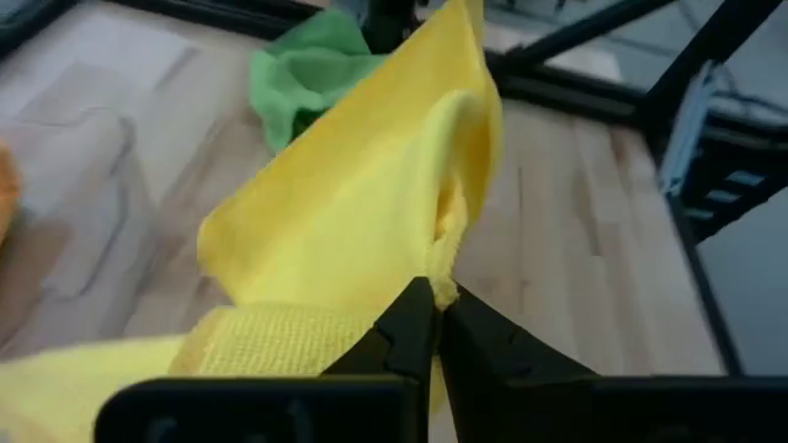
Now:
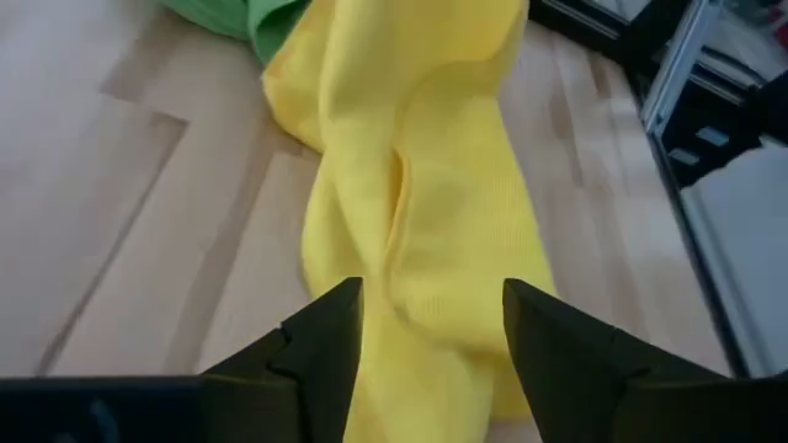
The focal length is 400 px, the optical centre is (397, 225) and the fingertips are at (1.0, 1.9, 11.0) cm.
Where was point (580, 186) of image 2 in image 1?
[598, 255]
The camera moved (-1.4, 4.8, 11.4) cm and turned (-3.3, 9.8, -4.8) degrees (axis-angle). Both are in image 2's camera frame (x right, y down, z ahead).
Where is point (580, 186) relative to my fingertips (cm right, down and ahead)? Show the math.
Match in image 1: (598, 255)
Lens distortion: small
Corrected for the turn = (598, 255) rotated by (3.3, -9.8, 4.8) degrees = (516, 243)
Parallax in x = 516 − 580 = -64 px
Pixels from centre = 516 − 397 = 119 px
Depth = (focal length × move right − pixels from centre × move ahead) ÷ parallax = (400 × (-1.4) − 119 × 11.4) ÷ (-64) = (-560 − 1356.6) ÷ (-64) = -1916.6 ÷ (-64) = 29.9 cm
Right of the camera = (x − centre x) × depth ÷ focal length = (580 − 397) × 29.9 ÷ 400 = 13.7 cm
Down from the camera = (y − centre y) × depth ÷ focal length = (186 − 225) × 29.9 ÷ 400 = -2.9 cm
From the fingertips = (right, down, depth) − fingertips = (13.7, -2.9, 29.9) − (1.0, 1.9, 11.0) = (12.7, -4.8, 18.9) cm
Between the fingers? no
